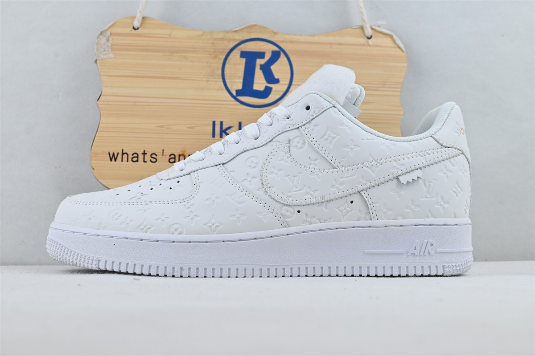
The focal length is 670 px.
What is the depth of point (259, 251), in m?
0.460
